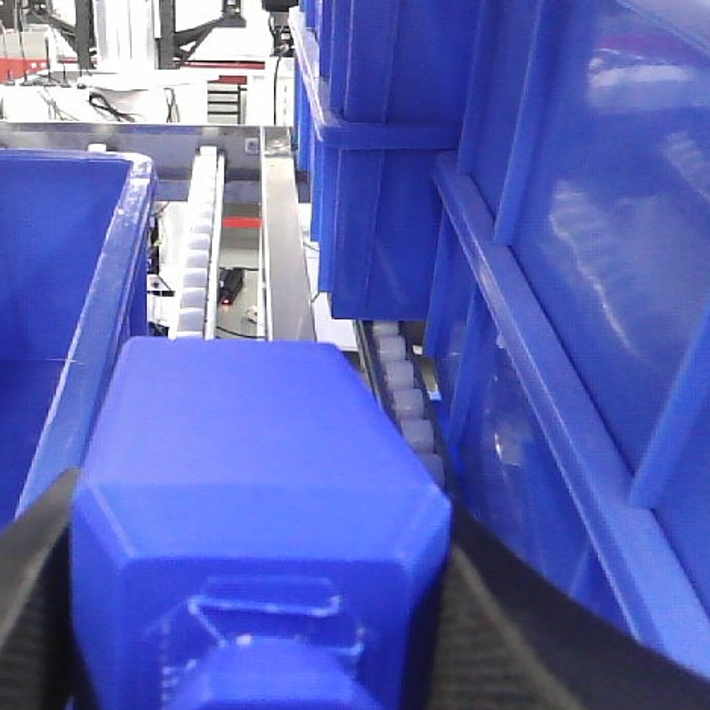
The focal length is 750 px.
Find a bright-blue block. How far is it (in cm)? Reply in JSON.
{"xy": [261, 526], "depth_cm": 8.2}
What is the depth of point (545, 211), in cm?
37.0
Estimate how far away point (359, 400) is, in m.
0.126
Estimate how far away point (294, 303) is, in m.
0.639
